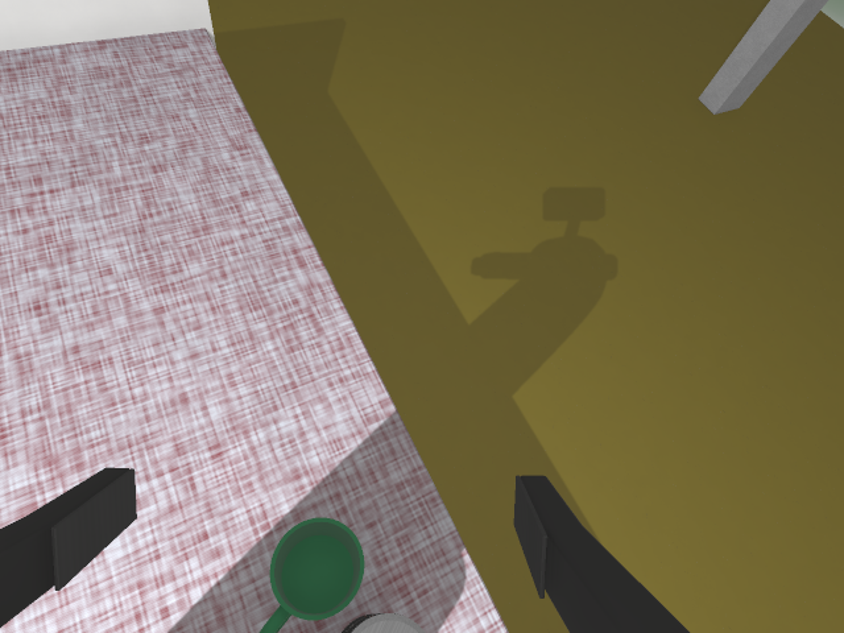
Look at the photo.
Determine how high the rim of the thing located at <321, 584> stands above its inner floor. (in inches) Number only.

3

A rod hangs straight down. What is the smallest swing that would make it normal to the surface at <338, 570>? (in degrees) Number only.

0

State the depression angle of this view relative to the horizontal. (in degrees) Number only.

58

